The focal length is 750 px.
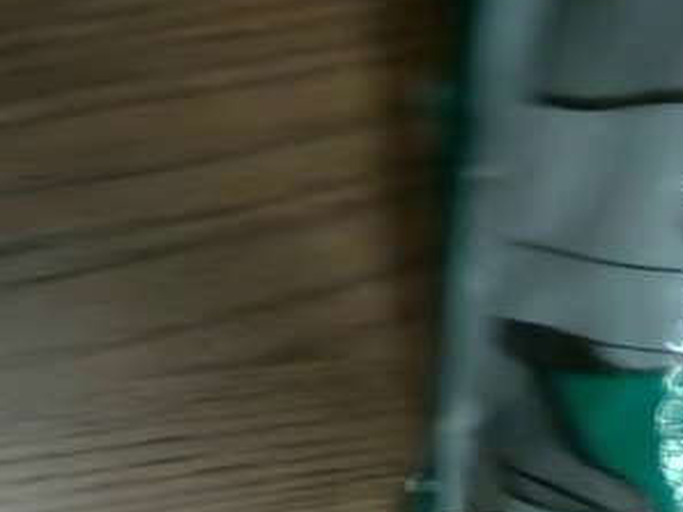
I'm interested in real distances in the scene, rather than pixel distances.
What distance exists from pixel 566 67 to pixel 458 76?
0.48 inches

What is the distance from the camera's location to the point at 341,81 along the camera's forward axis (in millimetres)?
90

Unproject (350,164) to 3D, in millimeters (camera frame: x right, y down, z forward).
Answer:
(2, -11, 93)

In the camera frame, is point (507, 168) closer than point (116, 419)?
Yes

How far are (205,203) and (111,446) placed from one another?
0.038 metres

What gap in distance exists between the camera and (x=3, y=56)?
0.296ft

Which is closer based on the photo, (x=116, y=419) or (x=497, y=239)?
(x=497, y=239)

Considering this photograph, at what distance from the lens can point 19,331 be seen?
101 millimetres

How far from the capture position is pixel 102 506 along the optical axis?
0.111 meters

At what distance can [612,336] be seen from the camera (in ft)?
0.269

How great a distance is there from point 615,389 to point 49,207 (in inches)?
2.77

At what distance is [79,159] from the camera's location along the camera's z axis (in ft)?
0.308

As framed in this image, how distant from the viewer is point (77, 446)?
10.7cm

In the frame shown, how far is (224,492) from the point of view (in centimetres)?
11.0

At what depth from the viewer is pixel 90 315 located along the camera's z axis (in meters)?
0.101

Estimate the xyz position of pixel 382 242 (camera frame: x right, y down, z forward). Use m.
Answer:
(0.006, -0.002, 0.097)

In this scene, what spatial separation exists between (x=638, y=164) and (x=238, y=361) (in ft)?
0.188

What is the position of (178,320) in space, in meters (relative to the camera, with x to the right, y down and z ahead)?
(-0.020, 0.008, 0.101)

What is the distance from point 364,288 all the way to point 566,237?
29 mm
